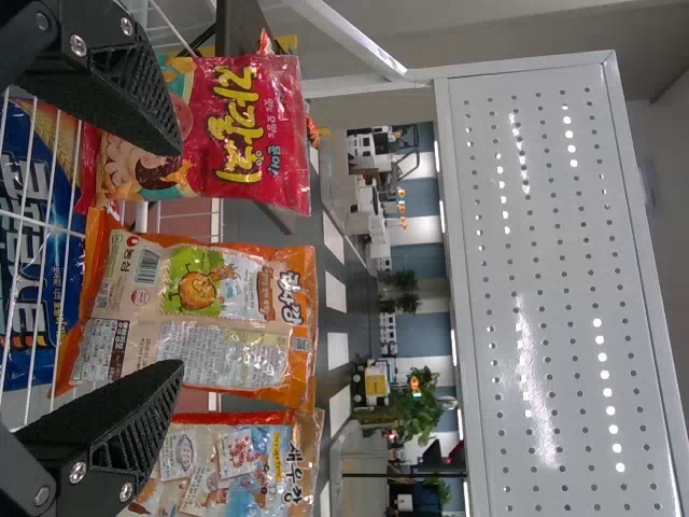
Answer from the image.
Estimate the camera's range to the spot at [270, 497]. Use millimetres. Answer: 381
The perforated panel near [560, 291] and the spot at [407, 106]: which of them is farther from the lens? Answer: spot at [407, 106]
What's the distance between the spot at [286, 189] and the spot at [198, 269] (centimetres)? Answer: 12.1
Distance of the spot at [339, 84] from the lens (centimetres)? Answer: 47.3
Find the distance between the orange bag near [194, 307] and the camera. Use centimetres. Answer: 38.1
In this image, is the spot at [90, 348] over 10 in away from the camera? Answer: Yes.
